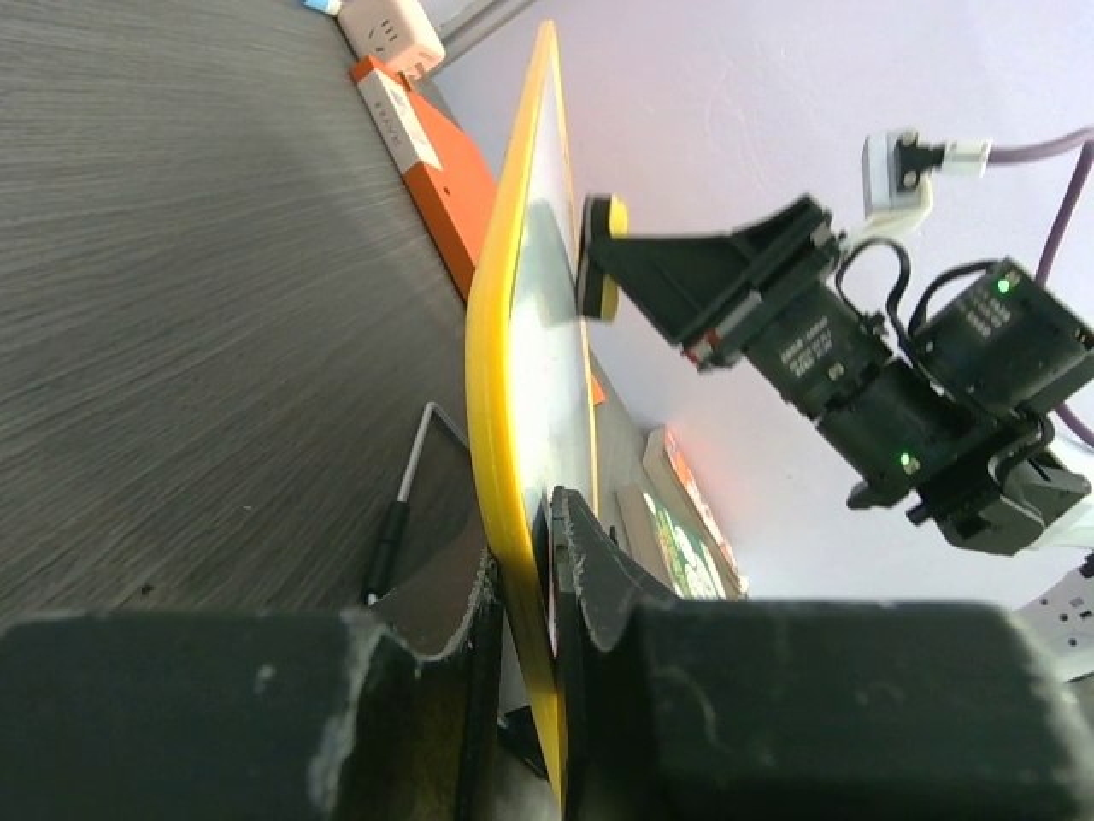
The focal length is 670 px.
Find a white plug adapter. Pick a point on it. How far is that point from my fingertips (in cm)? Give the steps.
Where the fingertips would meet: at (533, 496), depth ≈ 14.9 cm
White plug adapter: at (394, 33), depth ≈ 52.5 cm
Forward = object depth − fingertip depth = 52.5 − 14.9 = 37.6 cm
Right of the fingertips ≈ -11.9 cm
Down from the fingertips ≈ -31.8 cm
Straight-line distance = √(forward² + right² + down²) = √(37.6² + (-11.9)² + (-31.8)²) = 50.7 cm
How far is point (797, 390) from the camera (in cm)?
34.1
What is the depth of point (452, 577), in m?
0.09
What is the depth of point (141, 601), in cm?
19.0
